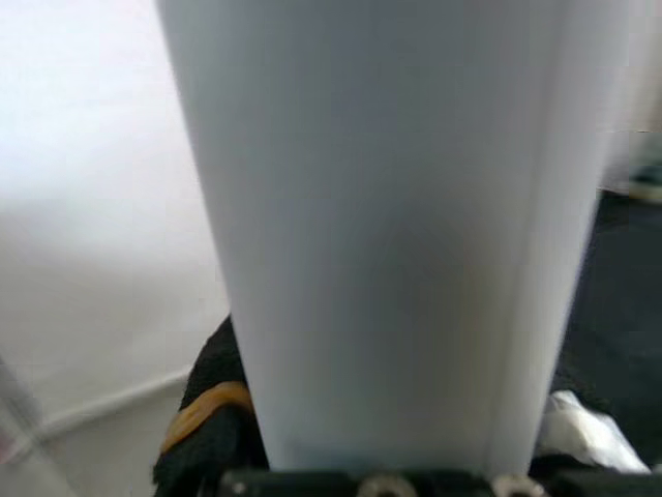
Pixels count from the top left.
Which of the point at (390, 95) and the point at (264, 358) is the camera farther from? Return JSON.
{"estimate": "point at (264, 358)"}

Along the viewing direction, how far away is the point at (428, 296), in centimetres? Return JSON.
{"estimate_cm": 5.3}

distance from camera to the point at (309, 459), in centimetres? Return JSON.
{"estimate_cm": 7.4}

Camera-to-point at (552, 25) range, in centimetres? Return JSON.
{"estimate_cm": 4.2}

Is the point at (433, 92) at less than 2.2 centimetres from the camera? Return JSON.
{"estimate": false}

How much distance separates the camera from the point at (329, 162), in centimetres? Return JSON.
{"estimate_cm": 4.7}

